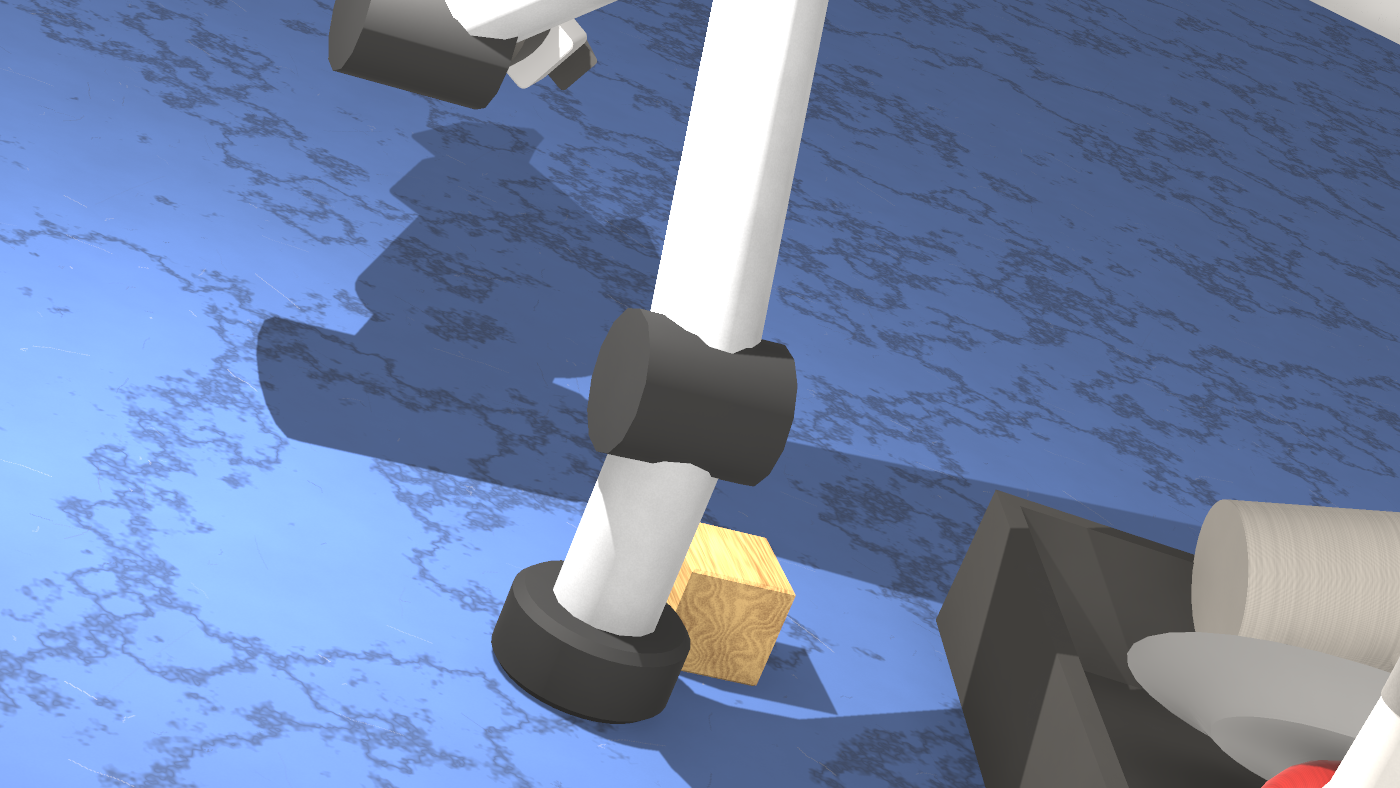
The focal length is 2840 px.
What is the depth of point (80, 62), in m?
1.662
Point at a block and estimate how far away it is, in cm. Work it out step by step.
Pixel: (730, 603)
Endpoints: (699, 674), (757, 536)
Size in the image = √((757 − 699)² + (674 − 536)²) = 150 px
Actual size ≈ 6.9 cm
Depth = focal length × actual size ÷ size in the image = 2840 × 6.9 ÷ 150 = 130.6 cm
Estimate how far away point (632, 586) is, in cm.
116.1
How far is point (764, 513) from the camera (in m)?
1.435
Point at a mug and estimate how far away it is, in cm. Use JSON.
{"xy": [1301, 578], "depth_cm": 130.8}
